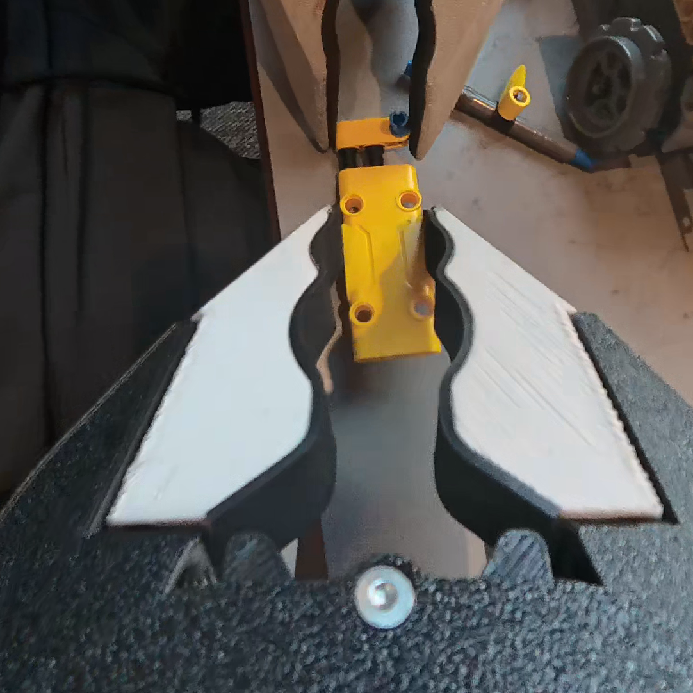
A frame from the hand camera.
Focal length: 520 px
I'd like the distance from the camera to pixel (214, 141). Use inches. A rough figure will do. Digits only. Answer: 12
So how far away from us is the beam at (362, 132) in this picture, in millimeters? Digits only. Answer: 145
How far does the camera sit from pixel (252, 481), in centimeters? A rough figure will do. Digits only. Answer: 7
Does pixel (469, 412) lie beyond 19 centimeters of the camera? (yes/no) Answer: No.
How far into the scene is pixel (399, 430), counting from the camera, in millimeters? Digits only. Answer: 154
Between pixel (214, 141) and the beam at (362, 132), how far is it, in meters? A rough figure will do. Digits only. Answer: 0.18
